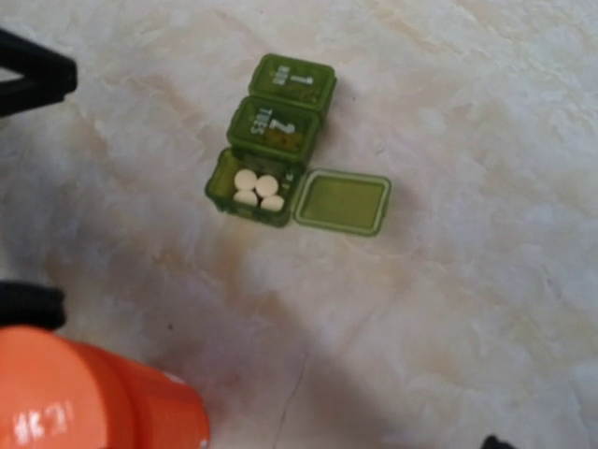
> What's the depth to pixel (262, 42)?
Depth: 280 mm.
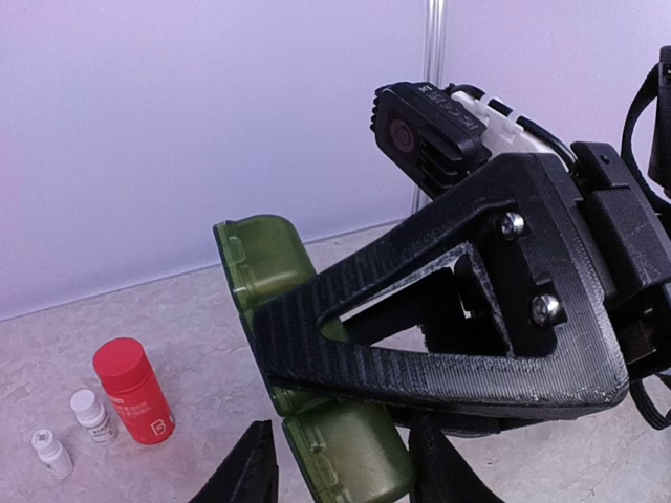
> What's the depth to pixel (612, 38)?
Depth: 382 mm.
